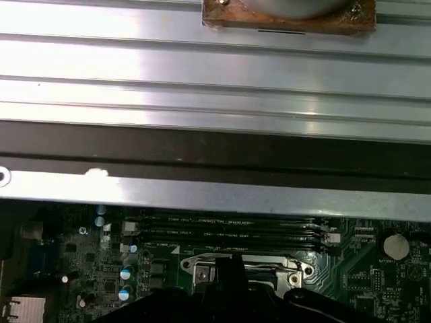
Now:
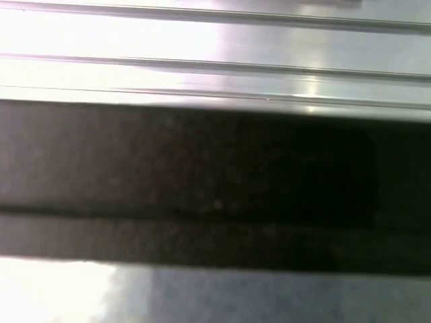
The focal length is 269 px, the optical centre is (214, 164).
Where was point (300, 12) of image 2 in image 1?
[312, 46]
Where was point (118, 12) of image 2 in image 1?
[163, 46]
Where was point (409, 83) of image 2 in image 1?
[401, 104]
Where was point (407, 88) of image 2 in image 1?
[401, 108]
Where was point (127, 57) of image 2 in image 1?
[170, 82]
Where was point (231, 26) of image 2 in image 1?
[255, 57]
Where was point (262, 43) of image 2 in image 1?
[281, 71]
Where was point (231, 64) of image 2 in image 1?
[256, 88]
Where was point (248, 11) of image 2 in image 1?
[269, 45]
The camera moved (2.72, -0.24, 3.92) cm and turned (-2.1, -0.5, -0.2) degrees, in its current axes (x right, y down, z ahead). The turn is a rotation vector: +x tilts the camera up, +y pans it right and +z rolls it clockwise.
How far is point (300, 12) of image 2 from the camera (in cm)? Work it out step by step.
Same point in image 1: (312, 46)
Lens distortion: small
Without the rotation = (312, 46) rotated by (2.1, 0.5, 0.2) degrees = (317, 34)
Disparity in y = 34 - 12 = 22 px
Pixels from centre = 34 - 164 = -130 px
Depth = (focal length × move down - pixels from centre × move ahead) / disparity = (269 × (-0.24) - (-130) × 3.92) / 22 = (-64.56 - (-509.6)) / 22 = 445.04 / 22 = 20.2 cm
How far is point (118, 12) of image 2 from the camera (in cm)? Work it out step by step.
Same point in image 1: (163, 46)
Lens distortion: small
Without the rotation = (163, 46) rotated by (2.1, 0.5, 0.2) degrees = (165, 34)
Disparity in x = 165 - 118 = 47 px
Pixels from centre = 165 - 214 = -49 px
Depth = (focal length × move right - pixels from centre × move ahead) / disparity = (269 × 2.72 - (-49) × 3.92) / 47 = (731.68 - (-192.08)) / 47 = 923.76 / 47 = 19.7 cm
